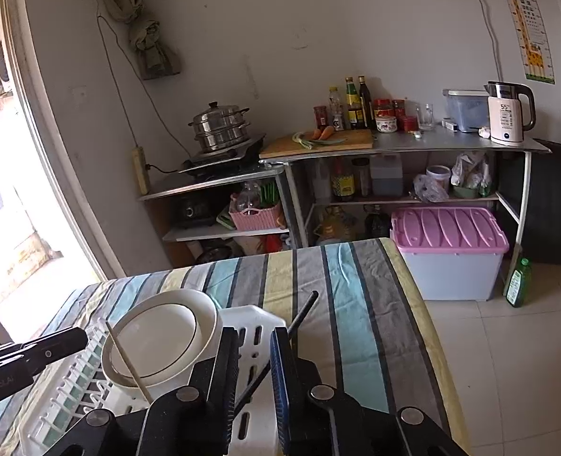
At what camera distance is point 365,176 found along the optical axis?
4.434 feet

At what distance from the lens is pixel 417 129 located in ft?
3.81

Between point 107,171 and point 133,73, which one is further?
point 133,73

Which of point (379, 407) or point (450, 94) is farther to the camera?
point (450, 94)

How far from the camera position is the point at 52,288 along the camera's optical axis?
220.0 cm

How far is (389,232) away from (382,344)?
1061 millimetres

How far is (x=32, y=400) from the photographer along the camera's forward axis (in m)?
0.28

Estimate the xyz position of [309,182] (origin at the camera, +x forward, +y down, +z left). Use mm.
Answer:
(1354, -212, -135)

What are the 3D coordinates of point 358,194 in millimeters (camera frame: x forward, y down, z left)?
(1406, -167, -383)

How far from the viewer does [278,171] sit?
108.5 cm

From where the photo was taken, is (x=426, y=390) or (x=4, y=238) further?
(x=4, y=238)

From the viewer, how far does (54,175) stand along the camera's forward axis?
0.94m

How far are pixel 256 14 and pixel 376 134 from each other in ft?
2.80

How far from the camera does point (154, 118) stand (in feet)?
4.58

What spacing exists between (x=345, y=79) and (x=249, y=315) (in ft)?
4.16

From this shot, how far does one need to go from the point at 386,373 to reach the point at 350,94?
1.27 m

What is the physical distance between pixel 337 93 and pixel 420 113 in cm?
40.4

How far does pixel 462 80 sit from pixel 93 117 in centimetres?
170.2

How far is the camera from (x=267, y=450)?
0.20m

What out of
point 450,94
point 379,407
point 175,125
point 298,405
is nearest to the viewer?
point 298,405

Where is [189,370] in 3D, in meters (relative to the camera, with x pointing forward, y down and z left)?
(0.237, 0.130, 0.083)

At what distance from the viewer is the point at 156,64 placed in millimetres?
1309

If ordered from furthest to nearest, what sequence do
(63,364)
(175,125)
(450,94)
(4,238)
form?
1. (4,238)
2. (175,125)
3. (450,94)
4. (63,364)
